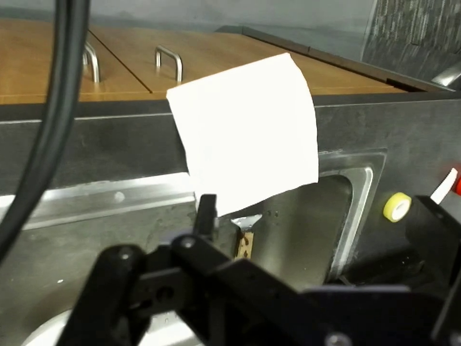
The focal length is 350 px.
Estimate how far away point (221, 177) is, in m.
0.343
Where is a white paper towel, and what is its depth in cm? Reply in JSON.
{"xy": [243, 109], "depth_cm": 33.0}
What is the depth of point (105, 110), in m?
0.279
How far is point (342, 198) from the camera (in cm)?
51.3
